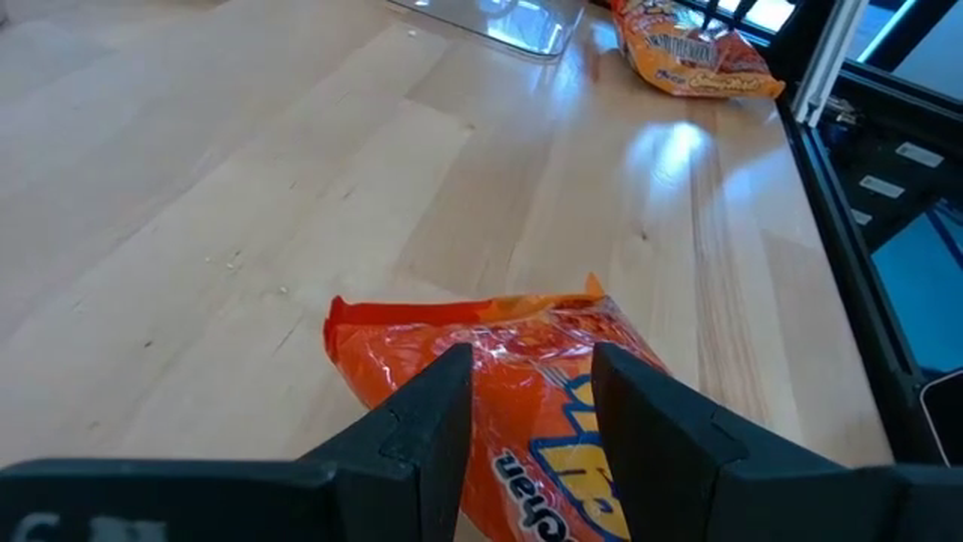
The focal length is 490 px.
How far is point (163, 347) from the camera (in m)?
0.165
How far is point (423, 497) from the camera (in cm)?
6.1
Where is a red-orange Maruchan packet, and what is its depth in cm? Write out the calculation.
Location: (694, 60)
Edge pixels: (676, 93), (704, 31)
Size in pixels = √((704 − 676)² + (93 − 31)²) = 68 px
Physical size ≈ 5.9 cm
Depth = focal length × physical size / size in pixels = 490 × 5.9 / 68 = 42.5 cm
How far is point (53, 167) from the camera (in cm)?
20.1
